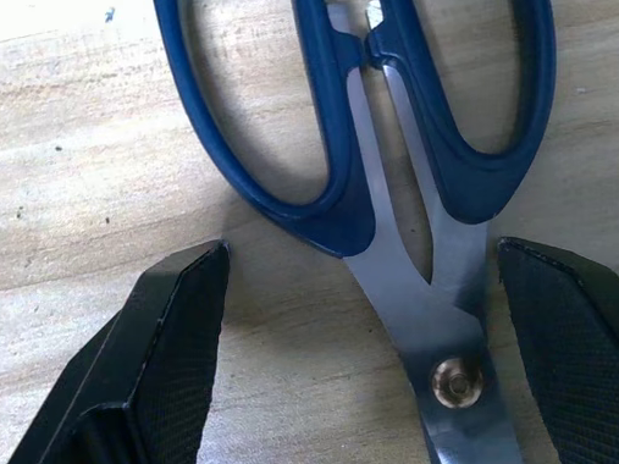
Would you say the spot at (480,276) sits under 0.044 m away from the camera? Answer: no
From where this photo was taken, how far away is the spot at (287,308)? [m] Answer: approx. 0.105 m
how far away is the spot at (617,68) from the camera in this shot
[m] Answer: approx. 0.107 m
